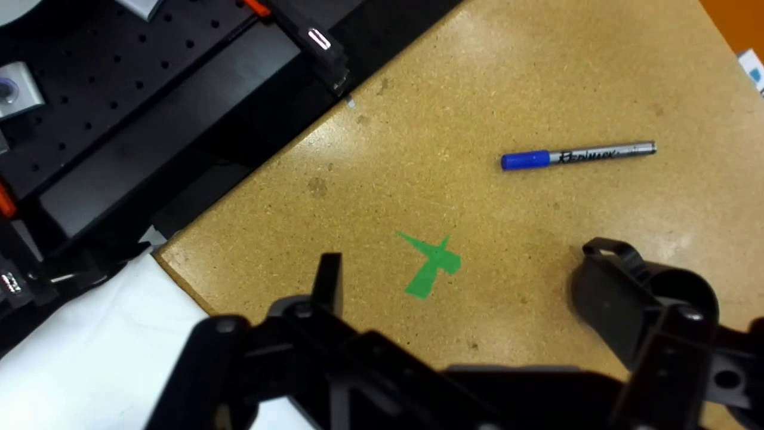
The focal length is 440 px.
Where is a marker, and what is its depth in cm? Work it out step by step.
Position in the image: (523, 160)
Opposite edges: (501, 163), (655, 146)
Apparent span = √((655 - 501)² + (163 - 146)²) = 155 px
Real span ≈ 16.9 cm
Depth = focal length · real span / apparent span = 440 · 16.9 / 155 = 48.0 cm
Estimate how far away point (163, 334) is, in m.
0.431
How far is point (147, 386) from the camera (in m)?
0.433
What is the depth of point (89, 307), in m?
0.423
